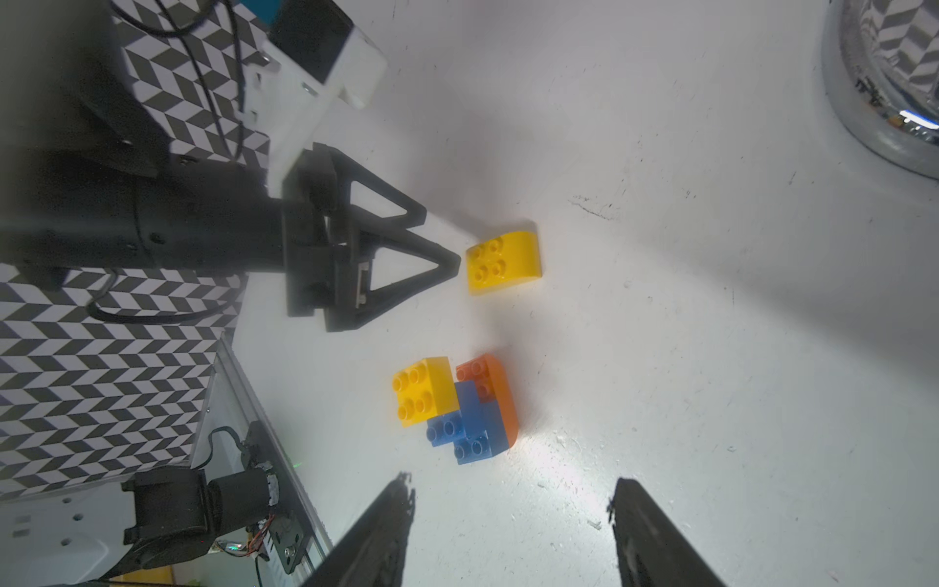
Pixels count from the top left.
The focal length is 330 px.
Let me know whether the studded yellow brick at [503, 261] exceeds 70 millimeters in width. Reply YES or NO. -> NO
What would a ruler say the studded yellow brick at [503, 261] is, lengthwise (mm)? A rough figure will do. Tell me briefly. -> 51 millimeters or so.
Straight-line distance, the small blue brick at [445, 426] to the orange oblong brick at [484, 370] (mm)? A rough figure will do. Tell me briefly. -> Somewhere around 46 millimeters.
